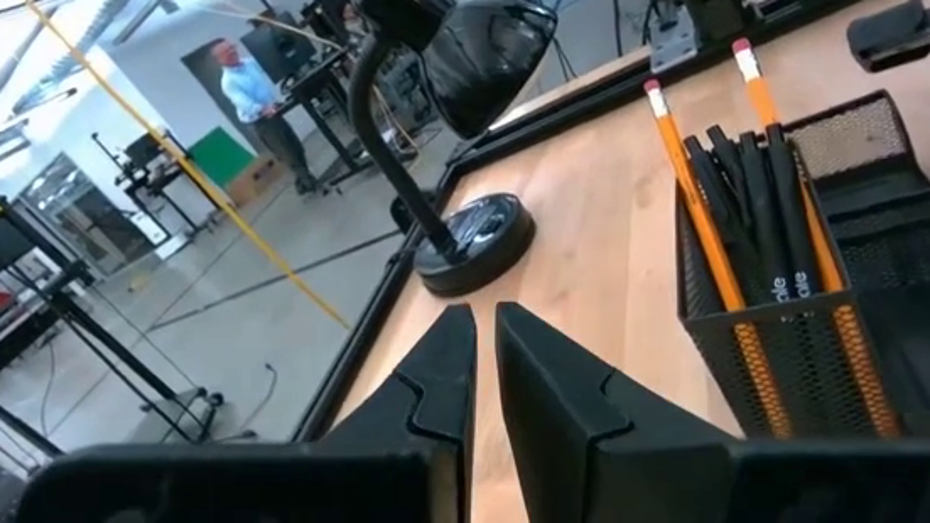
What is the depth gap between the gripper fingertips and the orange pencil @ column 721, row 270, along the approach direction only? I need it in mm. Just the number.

111

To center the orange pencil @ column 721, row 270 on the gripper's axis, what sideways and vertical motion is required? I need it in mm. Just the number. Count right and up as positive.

112, -40

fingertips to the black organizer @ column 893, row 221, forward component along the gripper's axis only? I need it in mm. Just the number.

147

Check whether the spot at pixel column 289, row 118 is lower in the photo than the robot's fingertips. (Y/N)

N

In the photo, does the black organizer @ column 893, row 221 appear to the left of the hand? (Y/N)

N

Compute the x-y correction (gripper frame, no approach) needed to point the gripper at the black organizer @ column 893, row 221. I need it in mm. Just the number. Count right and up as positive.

212, -31

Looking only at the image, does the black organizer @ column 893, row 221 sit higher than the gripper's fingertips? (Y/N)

Y

